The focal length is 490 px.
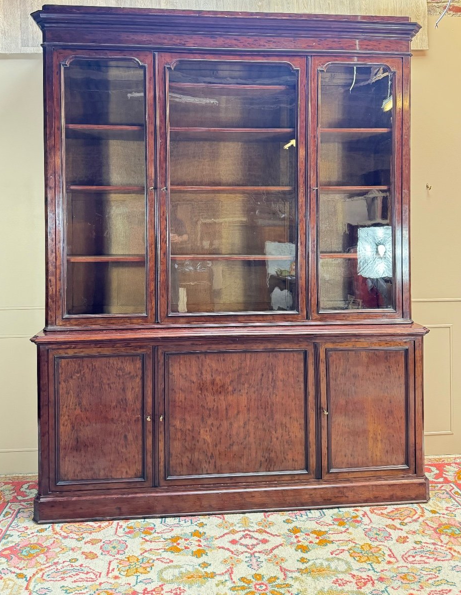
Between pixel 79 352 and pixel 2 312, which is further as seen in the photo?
pixel 2 312

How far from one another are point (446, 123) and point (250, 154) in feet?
4.30

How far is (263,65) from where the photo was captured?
7.92 ft

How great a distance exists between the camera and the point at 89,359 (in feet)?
7.62

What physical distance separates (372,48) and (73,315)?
1937 mm

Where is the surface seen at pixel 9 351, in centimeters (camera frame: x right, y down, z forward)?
(-127, 31, 284)

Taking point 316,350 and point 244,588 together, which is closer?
point 244,588

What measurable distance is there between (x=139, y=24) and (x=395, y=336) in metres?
1.91

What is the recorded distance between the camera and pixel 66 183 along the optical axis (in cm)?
232

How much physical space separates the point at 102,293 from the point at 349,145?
144 centimetres

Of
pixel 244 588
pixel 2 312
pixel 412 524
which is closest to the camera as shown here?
pixel 244 588

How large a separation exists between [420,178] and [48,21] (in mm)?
2175

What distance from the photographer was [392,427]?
2.47m

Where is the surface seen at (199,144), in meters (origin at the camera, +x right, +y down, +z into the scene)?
(-0.15, -0.77, 2.50)

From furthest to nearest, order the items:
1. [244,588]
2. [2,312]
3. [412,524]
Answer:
[2,312] > [412,524] > [244,588]

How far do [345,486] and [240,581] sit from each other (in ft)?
2.58

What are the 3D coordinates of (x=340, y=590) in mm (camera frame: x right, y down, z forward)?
(402, 1072, 1807)

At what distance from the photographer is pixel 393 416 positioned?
247 centimetres

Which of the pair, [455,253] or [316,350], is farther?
[455,253]

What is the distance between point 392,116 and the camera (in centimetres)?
245

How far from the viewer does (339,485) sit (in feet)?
7.97

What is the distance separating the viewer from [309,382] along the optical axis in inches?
95.8

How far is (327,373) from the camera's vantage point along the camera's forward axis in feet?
8.00
